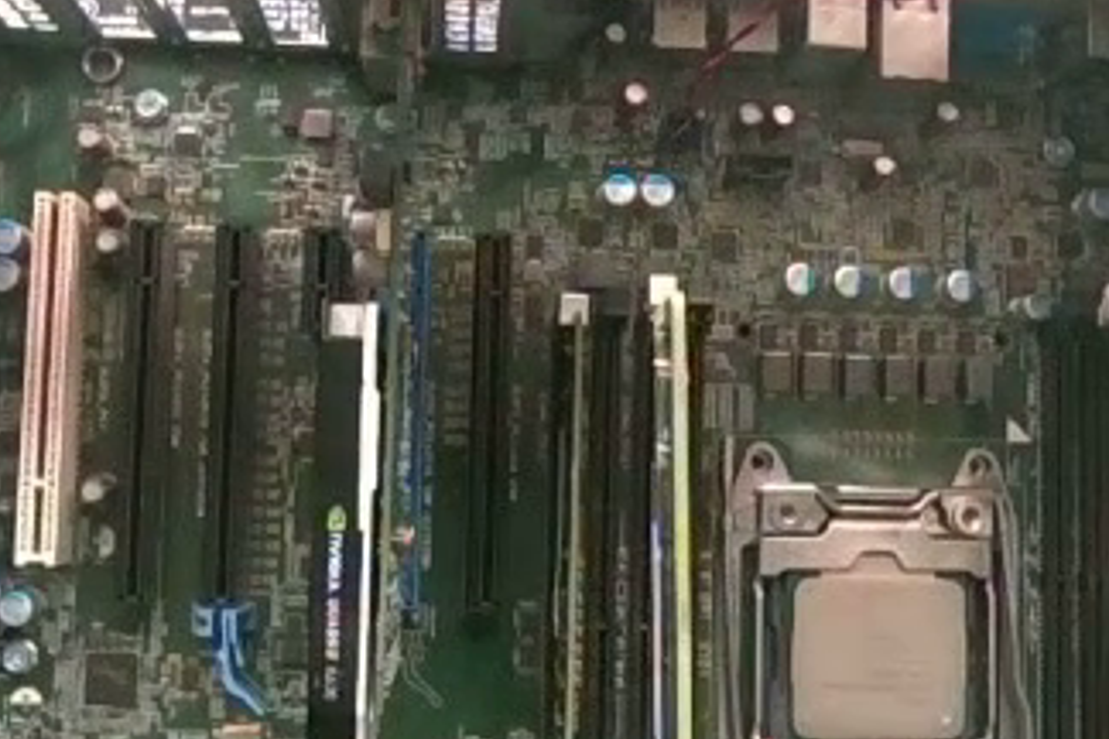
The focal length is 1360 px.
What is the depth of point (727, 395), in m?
0.337
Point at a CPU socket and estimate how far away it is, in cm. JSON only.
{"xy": [874, 658], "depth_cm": 32.8}
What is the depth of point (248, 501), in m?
0.321
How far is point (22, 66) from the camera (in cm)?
32.5
